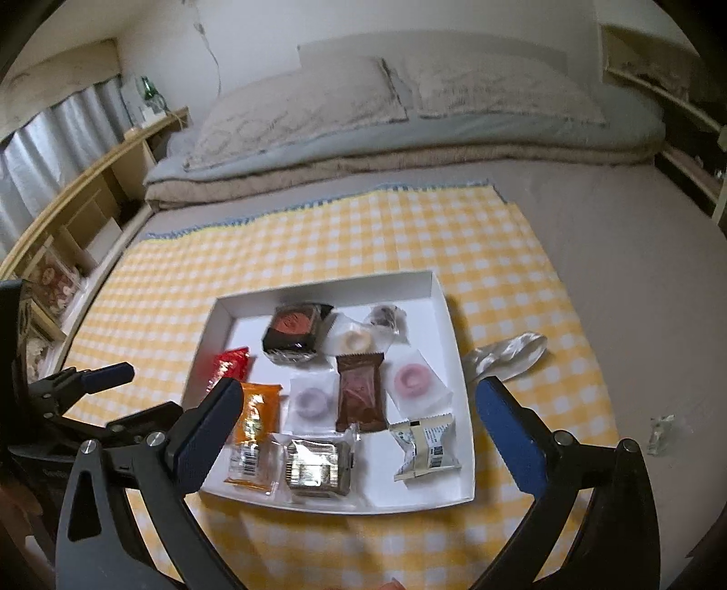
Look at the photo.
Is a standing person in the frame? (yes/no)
no
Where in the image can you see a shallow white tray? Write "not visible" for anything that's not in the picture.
[443, 313]
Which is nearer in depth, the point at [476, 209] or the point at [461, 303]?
The nearer one is the point at [461, 303].
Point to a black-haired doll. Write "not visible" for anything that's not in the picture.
not visible
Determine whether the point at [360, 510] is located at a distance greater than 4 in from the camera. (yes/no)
yes
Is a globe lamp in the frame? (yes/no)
no
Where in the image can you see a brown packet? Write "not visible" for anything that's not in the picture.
[359, 392]
